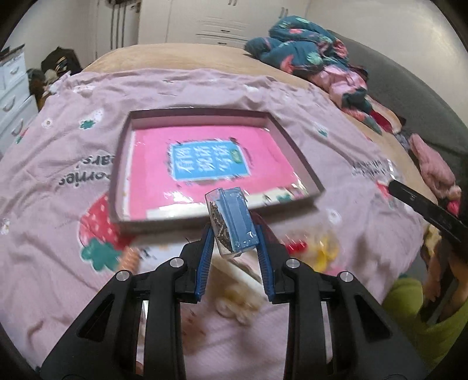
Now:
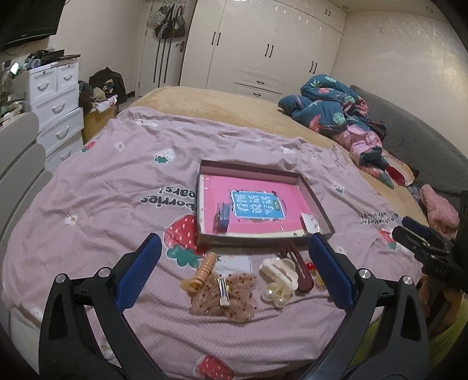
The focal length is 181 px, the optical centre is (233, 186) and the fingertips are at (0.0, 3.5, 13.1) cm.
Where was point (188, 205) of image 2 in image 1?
[110, 177]
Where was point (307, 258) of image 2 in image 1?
[286, 238]
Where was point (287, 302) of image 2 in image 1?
[256, 313]
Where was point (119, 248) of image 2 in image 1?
[37, 255]
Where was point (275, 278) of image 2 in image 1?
[235, 278]
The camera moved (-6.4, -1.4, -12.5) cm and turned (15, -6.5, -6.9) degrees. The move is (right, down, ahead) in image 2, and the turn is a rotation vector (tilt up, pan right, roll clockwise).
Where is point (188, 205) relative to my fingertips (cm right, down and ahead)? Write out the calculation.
Match in image 1: (110, 177)
Lens distortion: too large to triangulate
Depth by eye: about 36.8 cm
Right of the camera: about -9.5 cm
Down from the camera: about 4.1 cm
Offset = (right, down, depth) - fingertips = (-9.5, 4.1, 36.8) - (0.0, 3.5, 13.1) = (-9.5, 0.6, 23.7) cm
Would the fingertips close on that exact spot? no
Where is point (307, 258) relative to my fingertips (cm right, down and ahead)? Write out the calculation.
Match in image 1: (286, 238)
Lens distortion: too large to triangulate
Depth by eye: about 30.2 cm
Right of the camera: about 13.9 cm
Down from the camera: about 13.8 cm
Offset = (right, down, depth) - fingertips = (13.9, 13.8, 30.2) - (0.0, 3.5, 13.1) = (13.9, 10.3, 17.1) cm
Would the fingertips close on that exact spot? no
